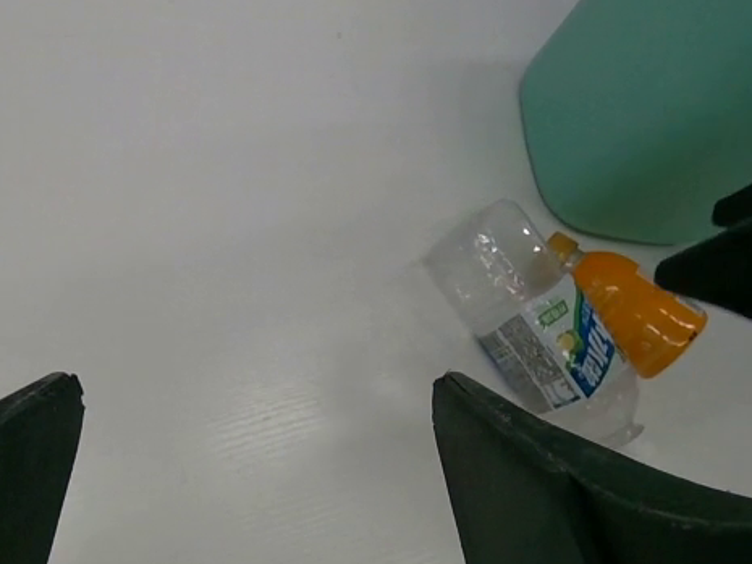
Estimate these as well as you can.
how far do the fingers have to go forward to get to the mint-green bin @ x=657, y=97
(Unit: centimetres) Roughly 28.6 centimetres.
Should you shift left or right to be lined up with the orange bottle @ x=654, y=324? Right.
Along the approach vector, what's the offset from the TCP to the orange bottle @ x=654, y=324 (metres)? Roughly 0.180 metres.
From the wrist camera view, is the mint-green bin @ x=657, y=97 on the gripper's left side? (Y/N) N.
